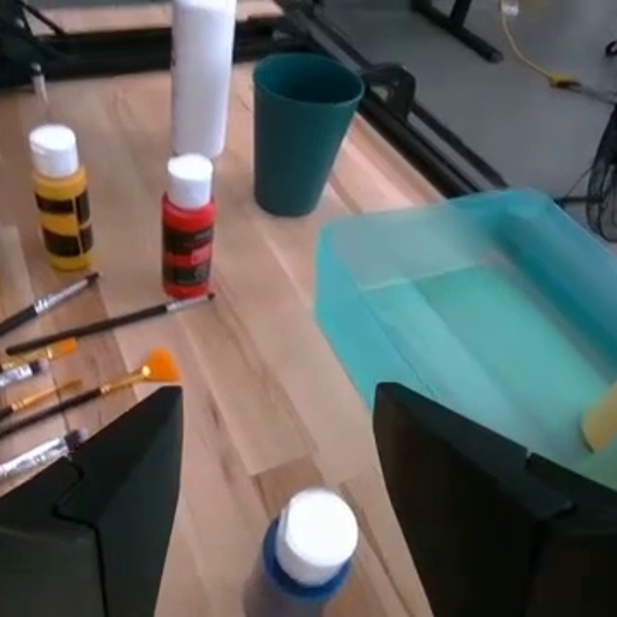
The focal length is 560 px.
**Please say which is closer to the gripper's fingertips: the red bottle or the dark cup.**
The red bottle.

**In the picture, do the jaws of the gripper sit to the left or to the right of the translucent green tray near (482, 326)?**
Left.

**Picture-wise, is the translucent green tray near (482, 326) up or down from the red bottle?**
Down.

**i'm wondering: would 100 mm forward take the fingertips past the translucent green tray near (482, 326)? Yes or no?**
No.

